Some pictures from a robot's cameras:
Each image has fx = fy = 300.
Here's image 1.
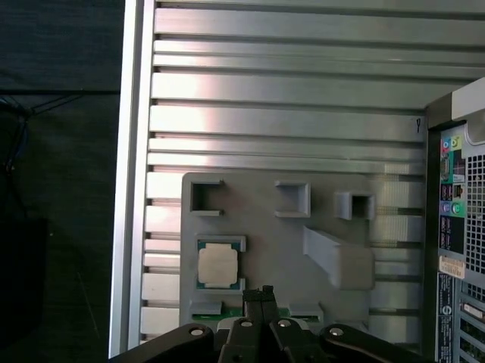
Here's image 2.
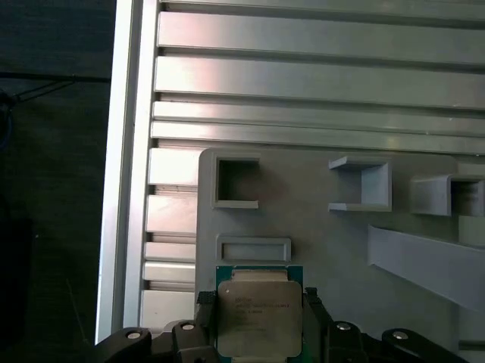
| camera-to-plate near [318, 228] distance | 24.7 cm |
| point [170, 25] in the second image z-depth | 25.9 cm |
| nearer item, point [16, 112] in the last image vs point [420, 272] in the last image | point [420, 272] in the last image |
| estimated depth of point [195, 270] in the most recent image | 25.1 cm |
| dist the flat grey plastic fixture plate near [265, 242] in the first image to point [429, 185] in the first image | 19.6 cm |
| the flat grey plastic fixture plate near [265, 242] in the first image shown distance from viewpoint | 34.7 cm |
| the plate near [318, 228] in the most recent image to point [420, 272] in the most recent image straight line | 8.2 cm |
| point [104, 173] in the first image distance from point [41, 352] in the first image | 76.1 cm |
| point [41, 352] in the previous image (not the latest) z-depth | 119.5 cm |
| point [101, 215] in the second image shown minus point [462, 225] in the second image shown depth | 84.3 cm |
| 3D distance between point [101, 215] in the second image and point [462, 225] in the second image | 110.0 cm |
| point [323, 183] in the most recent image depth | 24.8 cm |
